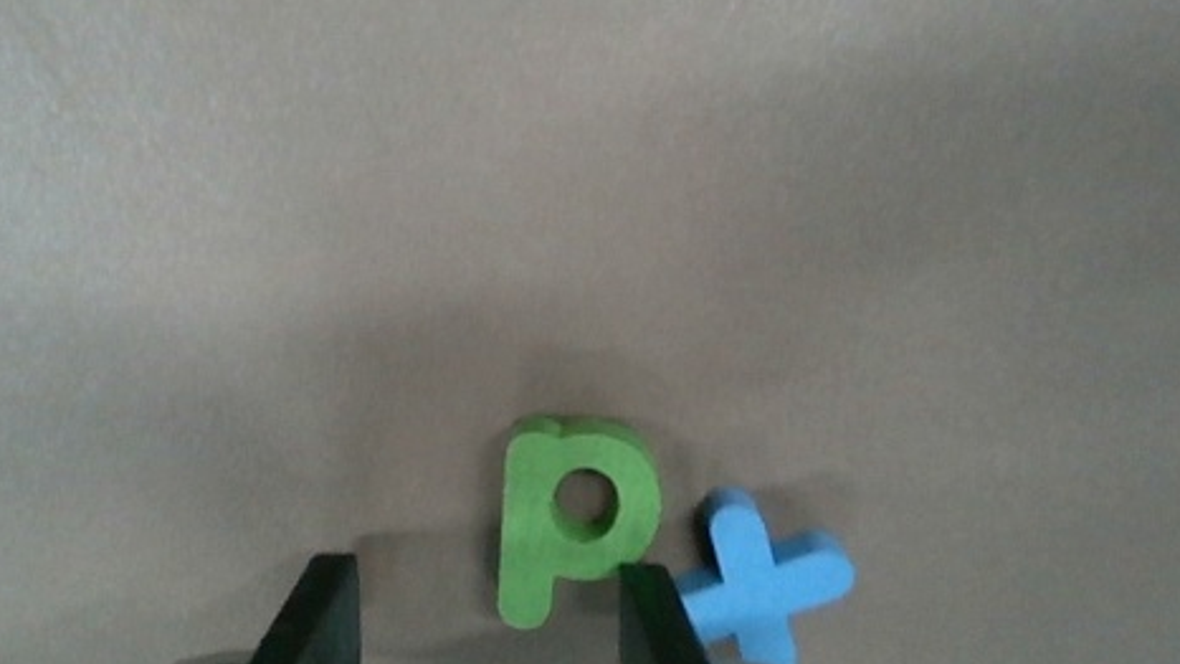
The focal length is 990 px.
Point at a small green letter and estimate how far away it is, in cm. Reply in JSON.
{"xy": [550, 543], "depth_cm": 15.3}
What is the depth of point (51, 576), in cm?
16.2
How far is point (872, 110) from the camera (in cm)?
15.0
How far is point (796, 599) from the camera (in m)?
0.154
